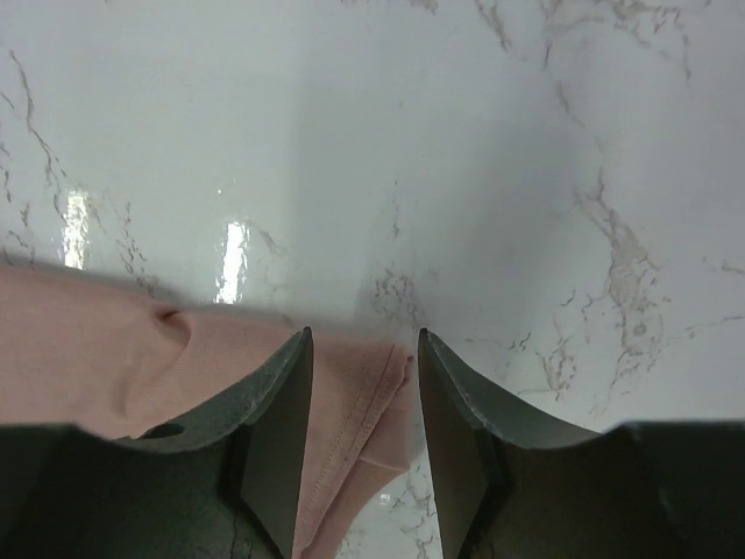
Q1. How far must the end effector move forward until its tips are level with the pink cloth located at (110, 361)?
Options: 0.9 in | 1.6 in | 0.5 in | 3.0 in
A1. 0.5 in

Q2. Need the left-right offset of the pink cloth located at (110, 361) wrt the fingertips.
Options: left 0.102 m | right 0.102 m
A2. left 0.102 m

